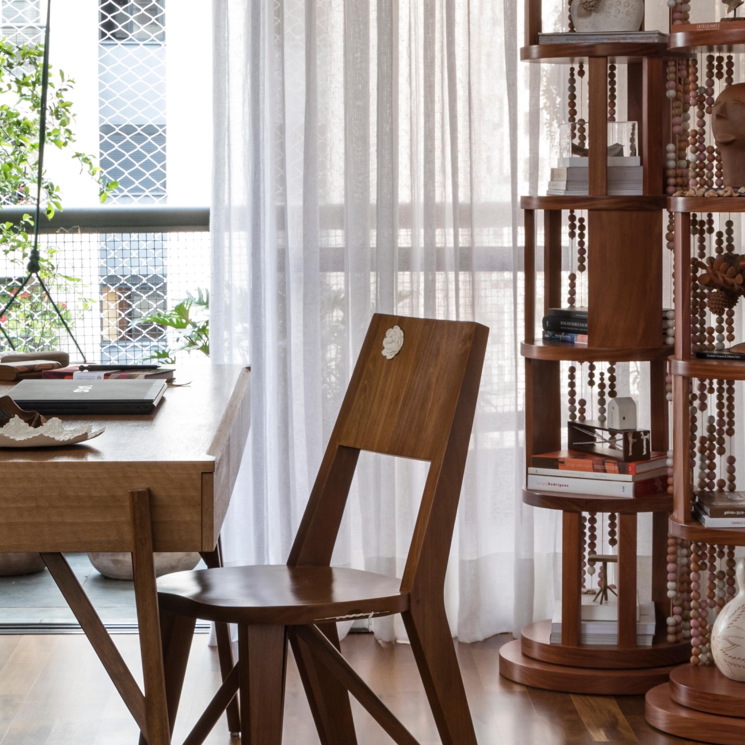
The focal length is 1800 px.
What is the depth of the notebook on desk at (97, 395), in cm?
305.1
